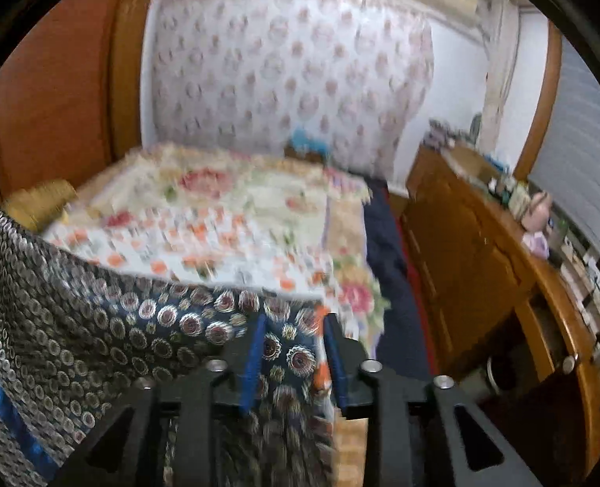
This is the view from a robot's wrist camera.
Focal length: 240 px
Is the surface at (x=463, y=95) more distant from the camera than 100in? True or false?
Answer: false
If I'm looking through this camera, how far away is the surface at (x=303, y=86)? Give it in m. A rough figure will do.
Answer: 1.68m
